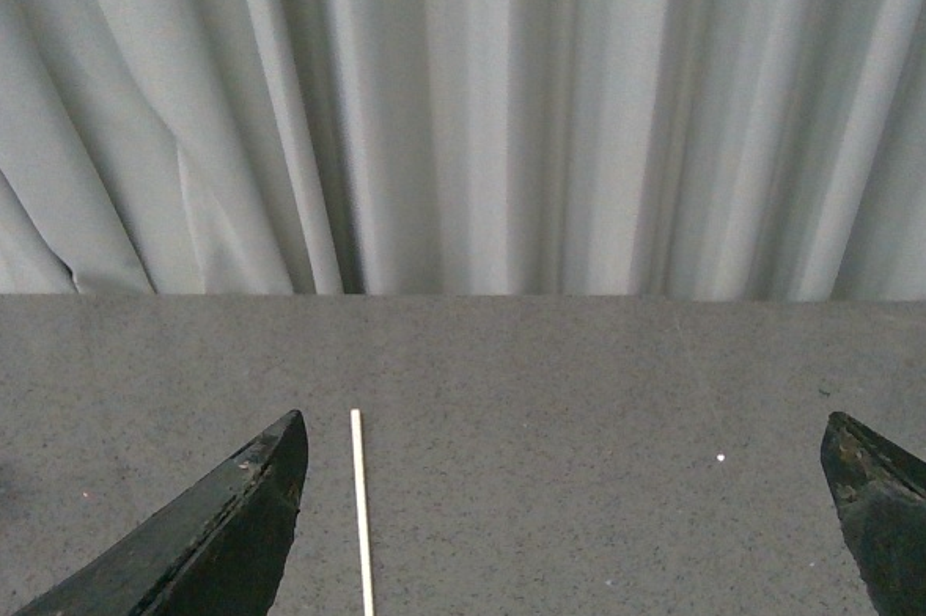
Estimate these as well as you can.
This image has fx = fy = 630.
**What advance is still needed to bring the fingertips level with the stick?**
12.6 in.

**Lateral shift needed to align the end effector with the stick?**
Left: 5.1 in.

